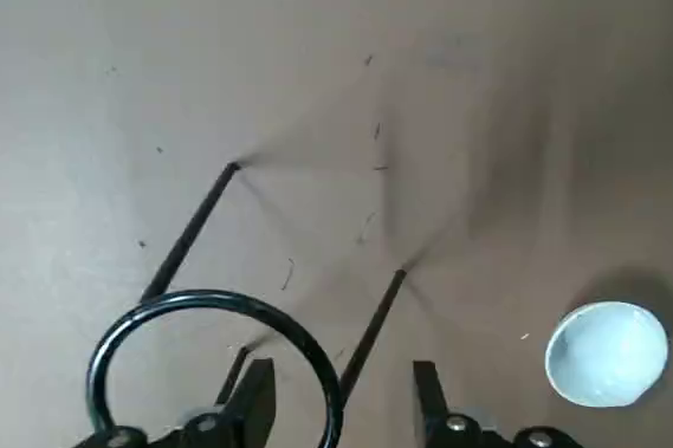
Prompt: What's the minimum gripper opening that fits around the small white crucible?
A) 65mm B) 31mm
Response: A

